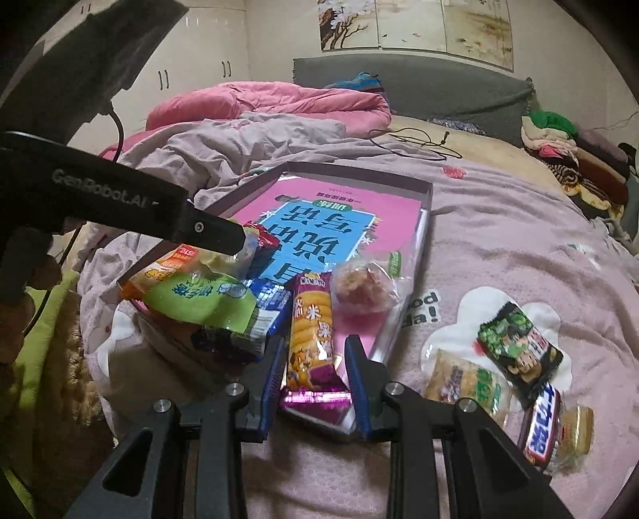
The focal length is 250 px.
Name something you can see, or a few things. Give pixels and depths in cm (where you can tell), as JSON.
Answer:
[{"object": "headboard", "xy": [439, 84]}, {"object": "purple rice-cracker packet", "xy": [312, 339], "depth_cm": 11.8}, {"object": "shallow dark box", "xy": [429, 200]}]

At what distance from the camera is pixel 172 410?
61mm

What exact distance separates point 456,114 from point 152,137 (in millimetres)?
2017

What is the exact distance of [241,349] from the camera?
136mm

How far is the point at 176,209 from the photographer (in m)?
0.069

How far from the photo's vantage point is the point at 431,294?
0.600 ft

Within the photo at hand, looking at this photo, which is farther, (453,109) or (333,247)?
(453,109)

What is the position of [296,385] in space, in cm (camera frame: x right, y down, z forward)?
(-1.0, 5.1, 10.8)

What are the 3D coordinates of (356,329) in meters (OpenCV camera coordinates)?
(0.026, 0.034, 0.162)

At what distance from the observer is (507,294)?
0.164m

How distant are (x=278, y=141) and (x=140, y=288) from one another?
1.450 ft

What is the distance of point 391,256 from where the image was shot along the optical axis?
0.147m

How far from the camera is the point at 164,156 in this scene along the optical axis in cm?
33.1

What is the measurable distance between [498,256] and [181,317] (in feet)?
0.901

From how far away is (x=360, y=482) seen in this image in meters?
0.092

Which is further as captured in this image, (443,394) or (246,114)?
(246,114)

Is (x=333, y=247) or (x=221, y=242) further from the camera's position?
(x=333, y=247)

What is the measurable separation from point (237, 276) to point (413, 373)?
0.442 ft
